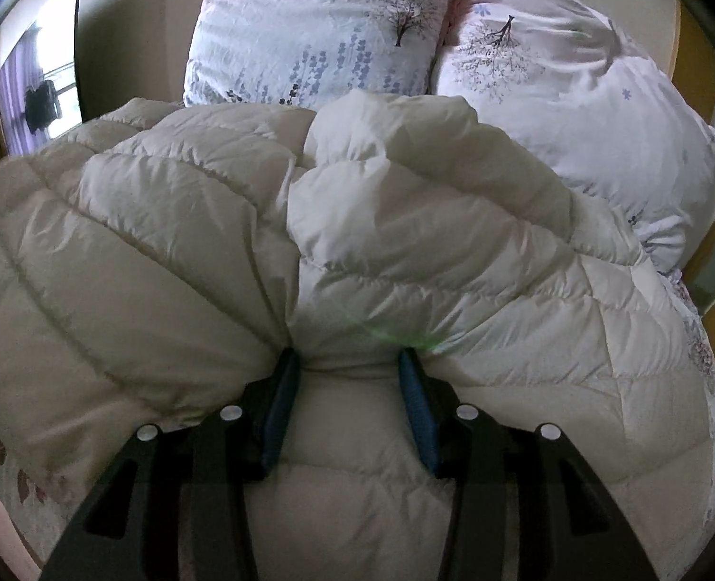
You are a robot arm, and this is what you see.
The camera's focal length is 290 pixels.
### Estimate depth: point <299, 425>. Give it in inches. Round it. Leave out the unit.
3

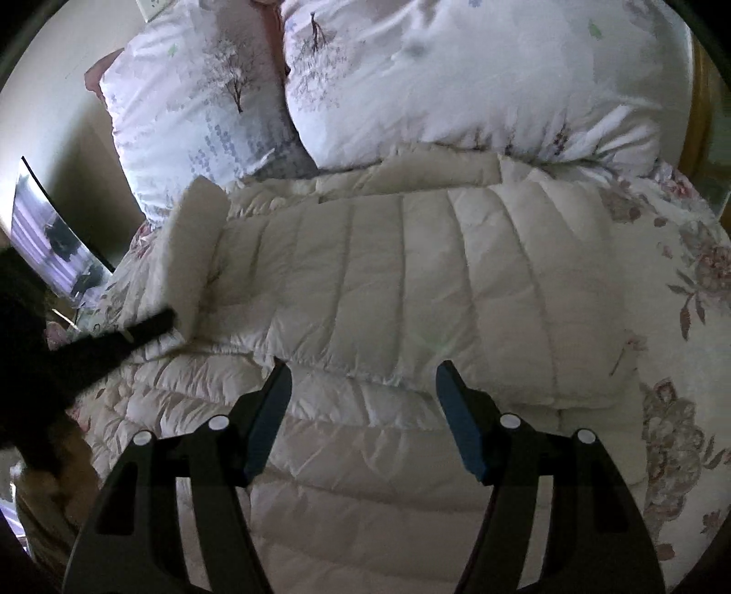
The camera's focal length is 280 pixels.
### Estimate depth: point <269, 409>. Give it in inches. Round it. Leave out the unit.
3

